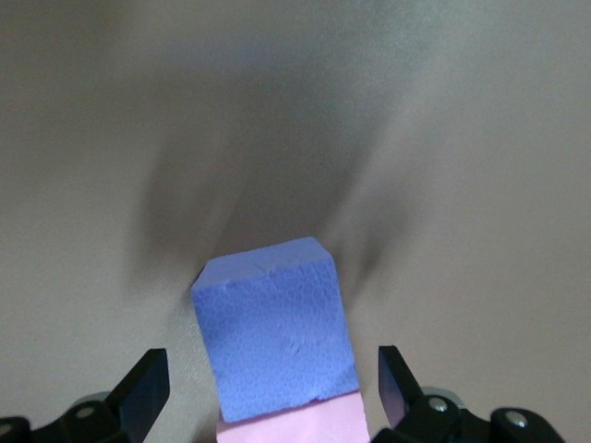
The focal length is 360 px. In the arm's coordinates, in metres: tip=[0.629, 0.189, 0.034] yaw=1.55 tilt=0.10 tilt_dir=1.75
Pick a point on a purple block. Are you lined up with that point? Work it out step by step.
Purple block: pixel (272, 329)
Spot straight below the gripper: (274, 352)
Offset right in the image ≈ -0.001 m
Offset up in the image ≈ 0.020 m
Image right, in the arm's axes = (cos(yaw), sin(yaw)) = (cos(1.55), sin(1.55)) = (0.021, 1.000)
Image up, in the arm's axes = (-sin(yaw), cos(yaw)) = (-1.000, 0.021)
Move = offset right · image right + offset up · image up = -0.001 · (0.021, 1.000) + 0.020 · (-1.000, 0.021) = (-0.020, -0.001) m
Target = tip + move = (0.629, 0.189) + (-0.020, -0.001) = (0.609, 0.188) m
Distance to move = √((-0.020)² + (-0.001)²) = 0.02002 m
Lined up (within 0.02 m)? 0.02002 ≥ 0.02, so no
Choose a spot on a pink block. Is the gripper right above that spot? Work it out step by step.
Pink block: pixel (295, 426)
Spot straight below the gripper: (274, 352)
Offset right in the image ≈ 0.007 m
Offset up in the image ≈ -0.022 m
Image right, in the arm's axes = (cos(yaw), sin(yaw)) = (cos(1.55), sin(1.55)) = (0.021, 1.000)
Image up, in the arm's axes = (-sin(yaw), cos(yaw)) = (-1.000, 0.021)
Move = offset right · image right + offset up · image up = 0.007 · (0.021, 1.000) + (-0.022) · (-1.000, 0.021) = (0.022, 0.007) m
Target = tip + move = (0.629, 0.189) + (0.022, 0.007) = (0.651, 0.196) m
Distance to move = √(0.022² + 0.007²) = 0.023 m
Lined up (within 0.02 m)? 0.023 ≥ 0.02, so no
